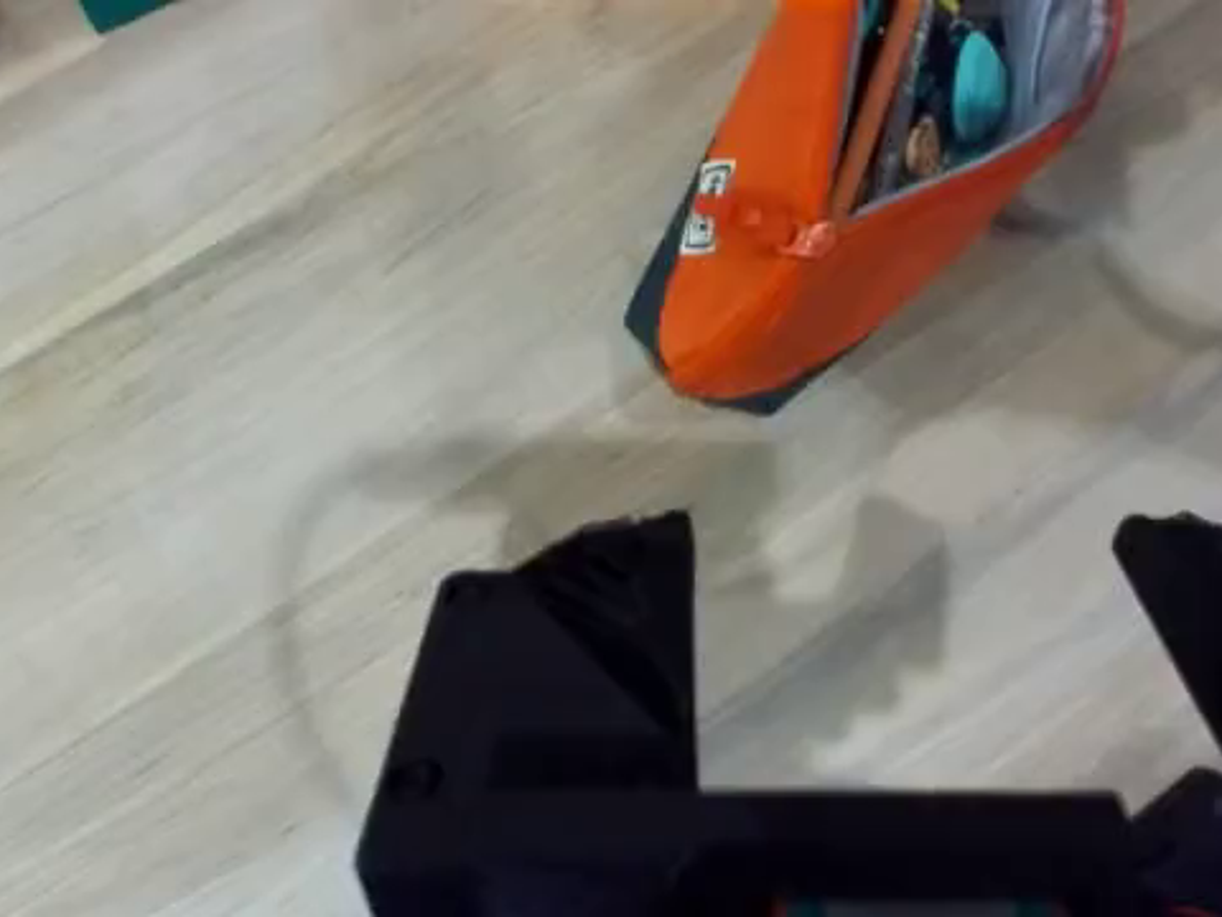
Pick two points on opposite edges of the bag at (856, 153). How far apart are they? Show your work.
True size ~ 10.5 cm
Edge pixels: (754, 57), (958, 249)
Size in the image = sqrt((958 - 754)**2 + (249 - 57)**2) = 280 px
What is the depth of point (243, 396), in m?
0.376
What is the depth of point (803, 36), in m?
0.328
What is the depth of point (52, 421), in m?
0.367
